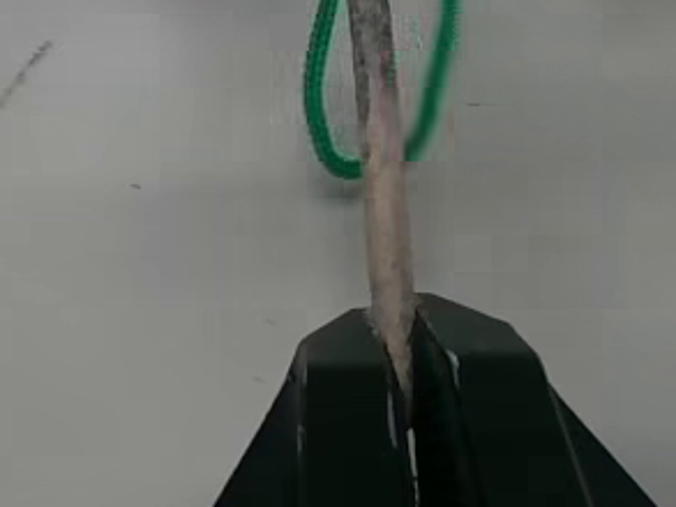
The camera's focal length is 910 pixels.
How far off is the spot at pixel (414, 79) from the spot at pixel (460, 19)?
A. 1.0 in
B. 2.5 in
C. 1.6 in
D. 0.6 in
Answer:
D
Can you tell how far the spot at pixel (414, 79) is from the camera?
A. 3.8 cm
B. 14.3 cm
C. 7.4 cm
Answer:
B
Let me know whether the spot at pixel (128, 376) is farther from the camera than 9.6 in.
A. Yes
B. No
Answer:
B
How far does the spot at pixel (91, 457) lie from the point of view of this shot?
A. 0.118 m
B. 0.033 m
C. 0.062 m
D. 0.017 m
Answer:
A
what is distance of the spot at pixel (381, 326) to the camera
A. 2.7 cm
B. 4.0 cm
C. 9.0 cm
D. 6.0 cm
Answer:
C
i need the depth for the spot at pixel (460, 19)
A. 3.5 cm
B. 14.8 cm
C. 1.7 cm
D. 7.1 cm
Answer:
B
